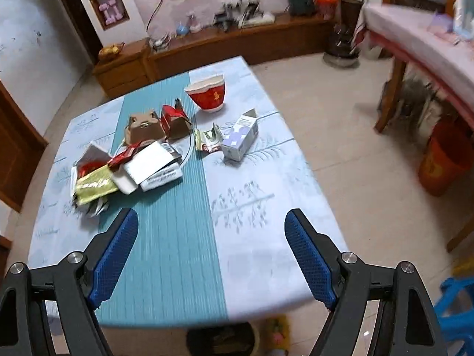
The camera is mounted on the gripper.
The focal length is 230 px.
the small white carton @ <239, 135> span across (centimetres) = 5.2
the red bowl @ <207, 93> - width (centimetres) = 8.0
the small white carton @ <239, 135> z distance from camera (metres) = 0.433
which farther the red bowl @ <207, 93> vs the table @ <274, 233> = red bowl
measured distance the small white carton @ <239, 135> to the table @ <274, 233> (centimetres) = 19.5
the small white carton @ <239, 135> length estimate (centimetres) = 10.9
